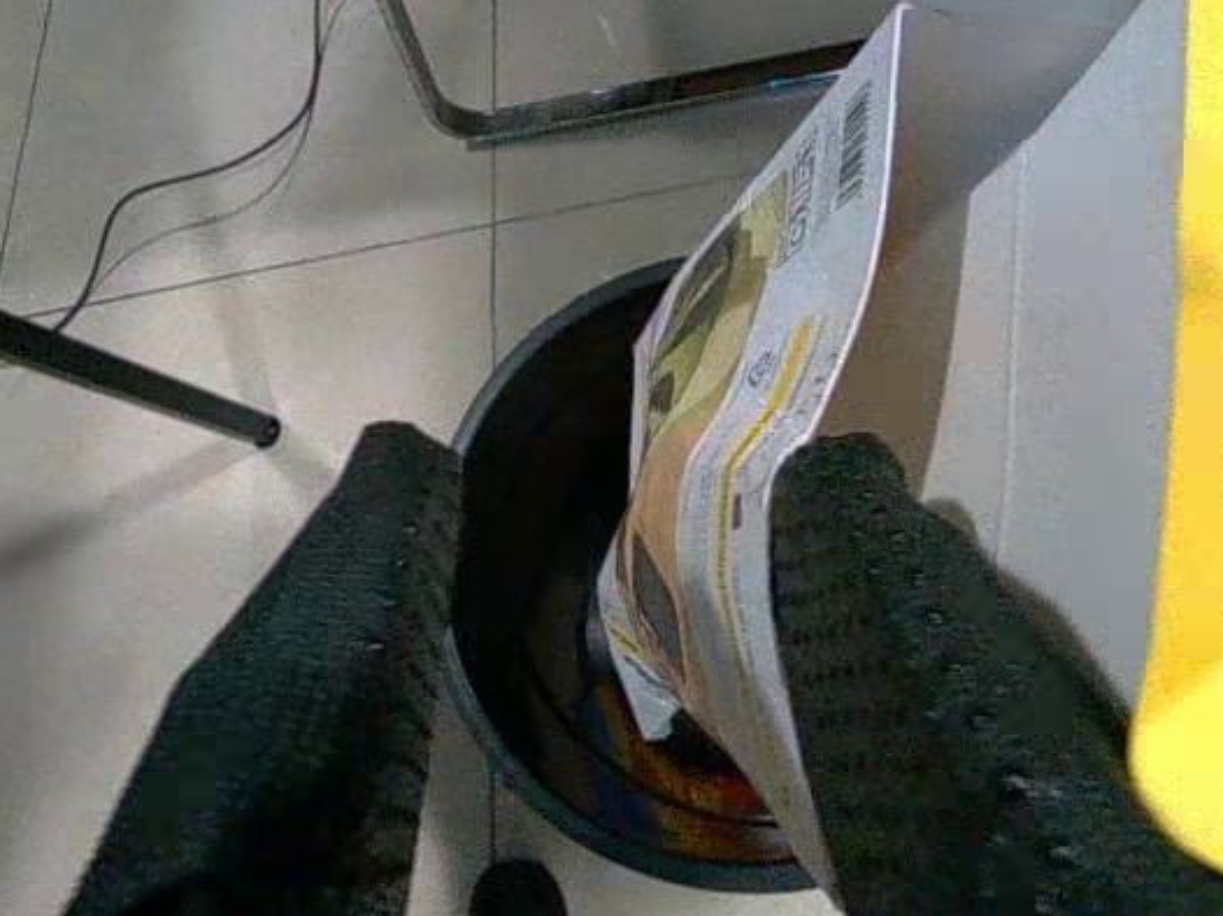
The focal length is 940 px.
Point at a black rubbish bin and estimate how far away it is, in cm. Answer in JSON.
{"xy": [531, 452], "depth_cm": 44.5}
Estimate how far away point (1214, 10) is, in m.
0.078
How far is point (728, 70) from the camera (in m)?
0.688
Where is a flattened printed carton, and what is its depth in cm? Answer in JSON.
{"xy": [761, 391], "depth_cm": 13.7}
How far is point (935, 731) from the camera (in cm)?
6.2
